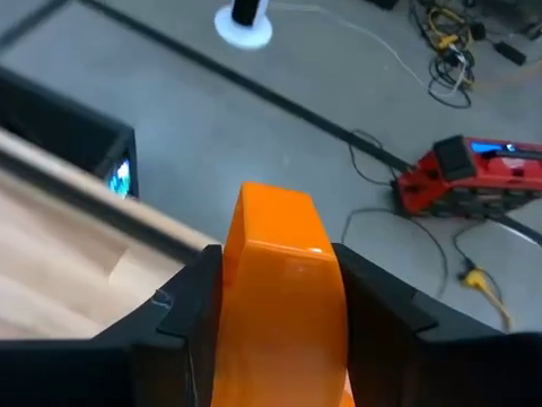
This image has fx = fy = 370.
Calculate the distance from the orange block at 281,284 to the spot at 466,70.
A) 248.5 cm
B) 114.1 cm
C) 1178.7 cm
D) 541.2 cm
=> A
Between the spot at 19,270 and the spot at 409,381, what's the distance?
A) 41.7 cm
B) 19.7 cm
=> A
Is the spot at 466,70 in excess of 400 cm from the lens?
A) No
B) Yes
=> A
Is it the spot at 19,270 or the orange block at 281,284 that's closer to the camera?
A) the spot at 19,270
B) the orange block at 281,284
=> B
Give me the direct distance from the spot at 3,143 to the spot at 340,336.
A) 47.0 cm
B) 239.3 cm
C) 139.1 cm
D) 80.9 cm
=> A
Is the spot at 3,143 in front of the spot at 340,336, as seen from the camera?
A) No
B) Yes
=> A
Report the depth value at the spot at 409,381.
A) 11.0 cm
B) 18.7 cm
C) 6.4 cm
D) 3.8 cm
=> C
Find the distance between the spot at 253,199 and the camera.
A) 15.9 cm
B) 11.1 cm
=> B
